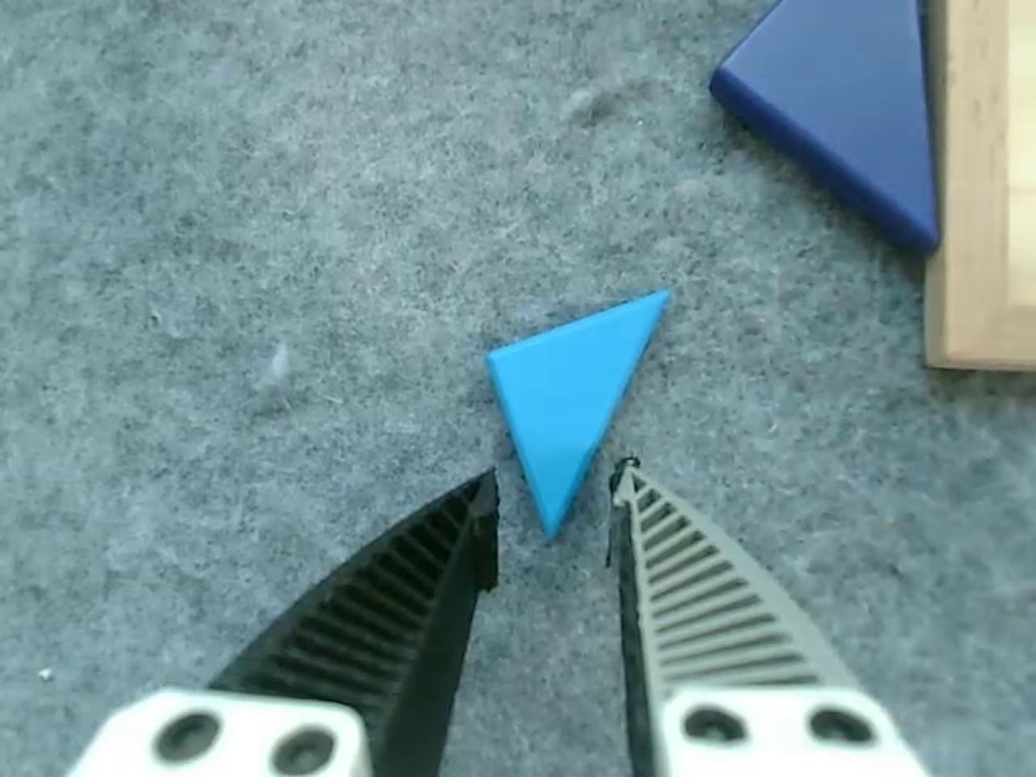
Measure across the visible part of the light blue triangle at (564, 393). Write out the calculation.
Real size ≈ 2.4 cm
Edge pixels: (487, 358), (611, 415)
Size in pixels = √((611 − 487)² + (415 − 358)²) = 136 px
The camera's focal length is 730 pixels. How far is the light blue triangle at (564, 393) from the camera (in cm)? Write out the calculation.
Depth = focal length × real size ÷ size in pixels = 730 × 2.4 ÷ 136 = 12.9 cm
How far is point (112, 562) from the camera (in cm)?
14.6
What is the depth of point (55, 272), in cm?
15.3
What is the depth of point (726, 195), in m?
0.134
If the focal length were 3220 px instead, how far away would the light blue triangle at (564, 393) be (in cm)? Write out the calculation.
Depth = focal length × real size ÷ size in pixels = 3220 × 2.4 ÷ 136 = 56.8 cm
